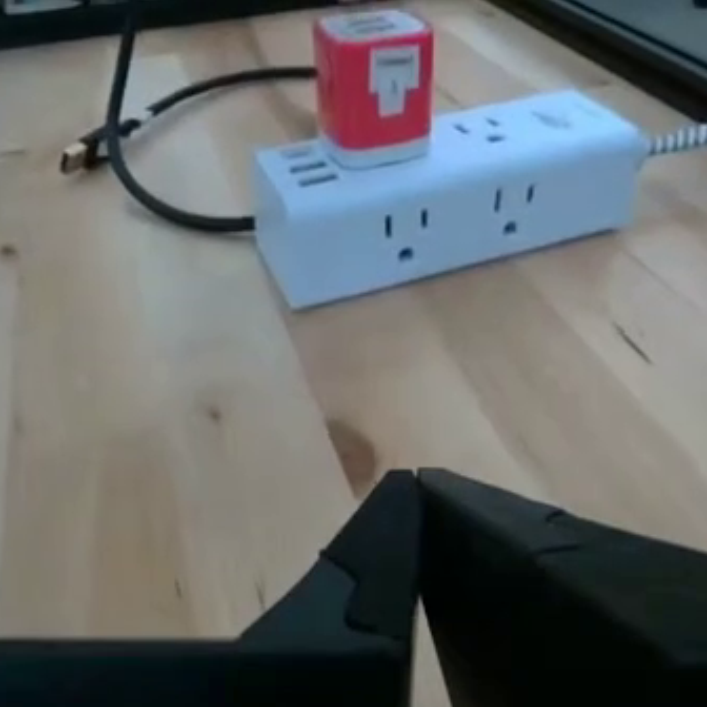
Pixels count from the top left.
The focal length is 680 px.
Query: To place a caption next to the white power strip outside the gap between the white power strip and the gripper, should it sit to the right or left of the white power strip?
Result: Right
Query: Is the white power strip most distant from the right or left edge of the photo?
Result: Left
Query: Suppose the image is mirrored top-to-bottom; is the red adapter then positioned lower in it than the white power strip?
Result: Yes
